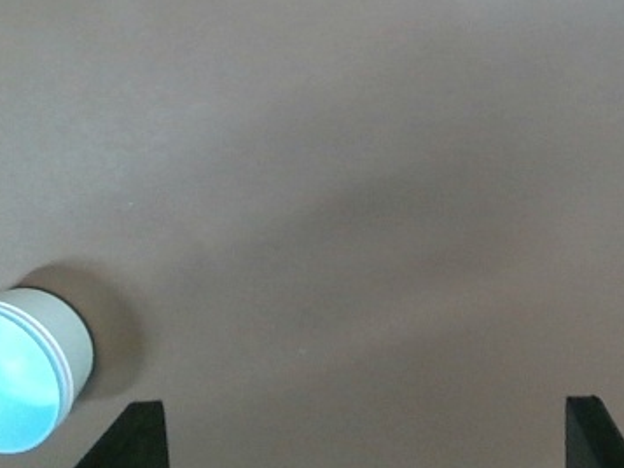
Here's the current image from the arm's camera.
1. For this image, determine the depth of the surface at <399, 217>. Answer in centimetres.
~47.9 centimetres
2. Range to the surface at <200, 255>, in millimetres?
~544 millimetres
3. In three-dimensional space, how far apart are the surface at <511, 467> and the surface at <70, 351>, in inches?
~13.7 inches
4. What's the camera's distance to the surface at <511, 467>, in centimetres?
~52.1 centimetres
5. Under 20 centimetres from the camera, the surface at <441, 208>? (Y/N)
N
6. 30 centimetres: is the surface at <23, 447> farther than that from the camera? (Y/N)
Y
